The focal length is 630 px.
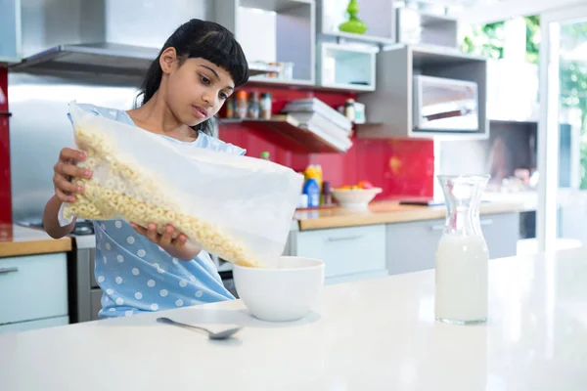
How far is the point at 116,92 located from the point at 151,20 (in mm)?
366

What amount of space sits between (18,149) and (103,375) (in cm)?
213

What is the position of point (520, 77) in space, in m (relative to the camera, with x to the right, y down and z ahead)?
(1.85, -0.96, 5.11)

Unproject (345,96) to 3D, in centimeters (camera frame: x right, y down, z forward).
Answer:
(31, -59, 371)

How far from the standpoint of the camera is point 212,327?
95 centimetres

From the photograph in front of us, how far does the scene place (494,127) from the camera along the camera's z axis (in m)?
5.50

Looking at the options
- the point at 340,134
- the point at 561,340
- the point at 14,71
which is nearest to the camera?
the point at 561,340

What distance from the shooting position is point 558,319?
3.34 feet

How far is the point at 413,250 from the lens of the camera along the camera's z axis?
3170 mm

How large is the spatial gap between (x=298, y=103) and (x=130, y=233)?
199 cm

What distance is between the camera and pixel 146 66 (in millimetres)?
2652

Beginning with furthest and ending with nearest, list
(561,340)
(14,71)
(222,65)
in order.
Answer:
(14,71), (222,65), (561,340)

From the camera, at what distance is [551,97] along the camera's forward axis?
4352 mm

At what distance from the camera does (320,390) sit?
0.69 m

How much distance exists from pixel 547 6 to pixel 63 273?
11.9 ft

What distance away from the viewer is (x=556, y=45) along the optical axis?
4352 millimetres

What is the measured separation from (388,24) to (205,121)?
2.22 meters

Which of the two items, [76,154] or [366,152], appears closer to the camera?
[76,154]

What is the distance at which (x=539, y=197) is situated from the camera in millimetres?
4387

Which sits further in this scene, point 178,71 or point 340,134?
point 340,134

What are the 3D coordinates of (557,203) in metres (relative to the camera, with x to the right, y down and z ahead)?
(1.85, 0.06, 4.39)

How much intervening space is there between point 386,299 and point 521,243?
14.8ft
